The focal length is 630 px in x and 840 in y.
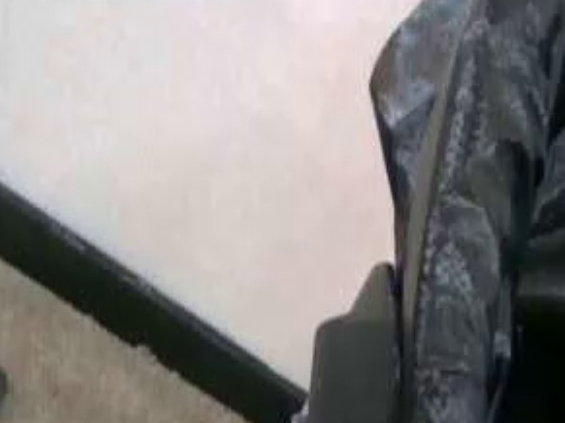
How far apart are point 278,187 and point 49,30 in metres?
0.195

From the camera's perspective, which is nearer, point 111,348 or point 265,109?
point 265,109

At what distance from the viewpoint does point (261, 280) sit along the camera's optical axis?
0.532m

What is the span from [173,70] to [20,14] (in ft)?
0.406

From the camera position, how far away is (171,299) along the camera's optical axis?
1.848 ft

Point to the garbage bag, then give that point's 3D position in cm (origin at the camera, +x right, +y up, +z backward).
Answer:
(443, 418), at (2.3, -2.2, -8.7)

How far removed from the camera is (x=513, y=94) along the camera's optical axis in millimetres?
100

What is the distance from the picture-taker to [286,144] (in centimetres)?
48.8

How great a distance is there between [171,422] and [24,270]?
0.549 ft

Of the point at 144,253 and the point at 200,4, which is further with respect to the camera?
the point at 144,253

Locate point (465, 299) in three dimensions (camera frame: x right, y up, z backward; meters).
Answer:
(0.028, -0.010, -0.092)

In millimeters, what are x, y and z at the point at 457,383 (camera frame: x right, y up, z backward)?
(26, -19, -89)

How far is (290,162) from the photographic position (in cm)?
49.2

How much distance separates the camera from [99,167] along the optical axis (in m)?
0.541

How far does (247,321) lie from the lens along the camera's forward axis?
0.549 meters

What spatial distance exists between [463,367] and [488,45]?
0.133 ft

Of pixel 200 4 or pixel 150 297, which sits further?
pixel 150 297

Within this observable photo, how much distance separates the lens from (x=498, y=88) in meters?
0.101
